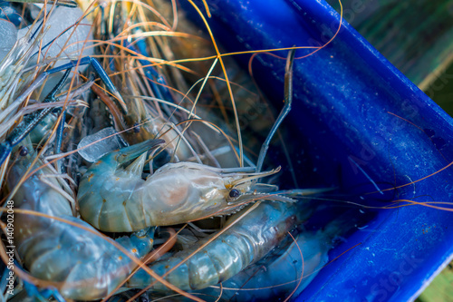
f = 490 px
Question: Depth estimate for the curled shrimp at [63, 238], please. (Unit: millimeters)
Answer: 261 mm

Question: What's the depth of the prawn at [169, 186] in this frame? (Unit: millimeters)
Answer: 294 mm

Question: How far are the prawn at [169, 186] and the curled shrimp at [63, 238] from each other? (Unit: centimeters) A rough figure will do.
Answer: 7 cm

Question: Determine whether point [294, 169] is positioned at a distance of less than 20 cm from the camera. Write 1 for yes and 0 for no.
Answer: 0

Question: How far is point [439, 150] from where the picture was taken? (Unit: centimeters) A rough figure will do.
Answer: 28 cm

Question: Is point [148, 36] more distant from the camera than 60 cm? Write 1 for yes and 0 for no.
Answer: 0

